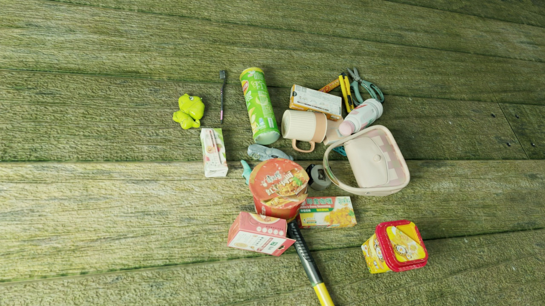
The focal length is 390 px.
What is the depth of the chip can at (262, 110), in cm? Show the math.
Opposite edges: (248, 68), (268, 144)
Actual size parallel to the image plane ≈ 21.6 cm
Size in the image = √((268 - 248)² + (144 - 68)²) = 79 px
Distance from the camera = focal length · actual size / size in the image = 390 · 21.6 / 79 = 106.6 cm
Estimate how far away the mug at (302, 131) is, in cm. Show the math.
Opposite edges: (281, 131), (326, 131)
Actual size parallel to the image plane ≈ 12.5 cm
Size in the image = 326 - 281 = 45 px
Distance from the camera = focal length · actual size / size in the image = 390 · 12.5 / 45 = 108.3 cm
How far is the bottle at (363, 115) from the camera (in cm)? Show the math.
Opposite edges: (339, 132), (381, 103)
Actual size parallel to the image plane ≈ 14.9 cm
Size in the image = √((381 - 339)² + (132 - 103)²) = 51 px
Distance from the camera = focal length · actual size / size in the image = 390 · 14.9 / 51 = 113.9 cm
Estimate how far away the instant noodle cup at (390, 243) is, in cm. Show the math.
Opposite edges: (361, 247), (425, 247)
Actual size parallel to the image plane ≈ 15.4 cm
Size in the image = 425 - 361 = 64 px
Distance from the camera = focal length · actual size / size in the image = 390 · 15.4 / 64 = 93.8 cm
